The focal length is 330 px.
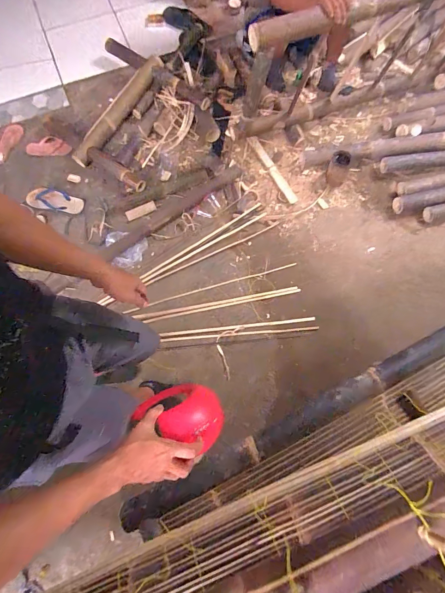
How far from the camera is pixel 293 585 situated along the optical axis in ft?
1.369

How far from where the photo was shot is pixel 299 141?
174.3cm

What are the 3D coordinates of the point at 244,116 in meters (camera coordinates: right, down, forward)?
(0.120, -0.968, 1.777)

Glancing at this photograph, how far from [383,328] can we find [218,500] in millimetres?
1037

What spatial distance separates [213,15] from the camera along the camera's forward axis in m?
1.992

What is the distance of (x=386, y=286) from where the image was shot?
1666 millimetres

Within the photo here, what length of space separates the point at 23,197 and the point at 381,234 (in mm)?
1783

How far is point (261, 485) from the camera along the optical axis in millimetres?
949

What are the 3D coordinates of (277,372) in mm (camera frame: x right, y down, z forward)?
(239, 332, 1447)

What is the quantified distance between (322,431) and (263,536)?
33.0 cm

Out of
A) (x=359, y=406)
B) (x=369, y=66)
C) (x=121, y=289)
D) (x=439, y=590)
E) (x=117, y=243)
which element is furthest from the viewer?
(x=369, y=66)

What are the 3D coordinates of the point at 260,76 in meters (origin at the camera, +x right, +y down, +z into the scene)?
(0.208, -1.221, 1.833)

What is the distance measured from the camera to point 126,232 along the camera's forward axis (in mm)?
1597

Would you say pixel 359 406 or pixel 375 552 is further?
pixel 359 406

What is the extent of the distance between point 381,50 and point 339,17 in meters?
0.954

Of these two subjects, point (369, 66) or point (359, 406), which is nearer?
point (359, 406)

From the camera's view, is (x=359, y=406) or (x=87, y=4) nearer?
(x=359, y=406)

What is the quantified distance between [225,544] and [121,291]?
26.99 inches

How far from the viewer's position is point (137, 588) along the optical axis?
780 millimetres

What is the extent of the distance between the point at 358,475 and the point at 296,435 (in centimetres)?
19.9

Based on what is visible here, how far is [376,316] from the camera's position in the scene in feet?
5.096

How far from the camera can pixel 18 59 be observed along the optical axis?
74.73 inches

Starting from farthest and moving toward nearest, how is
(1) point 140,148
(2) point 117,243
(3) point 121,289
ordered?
(1) point 140,148 → (2) point 117,243 → (3) point 121,289
